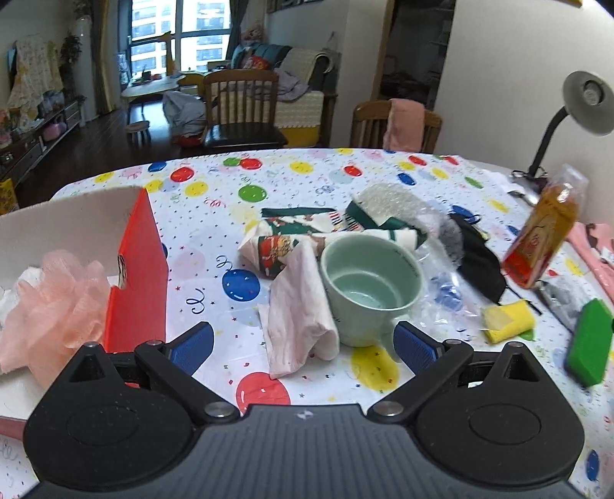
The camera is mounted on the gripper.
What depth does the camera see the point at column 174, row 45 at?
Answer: 319.5cm
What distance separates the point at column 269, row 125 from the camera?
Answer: 153.5cm
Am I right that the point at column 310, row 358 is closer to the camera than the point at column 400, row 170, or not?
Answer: yes
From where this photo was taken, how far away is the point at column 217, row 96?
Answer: 144.8cm
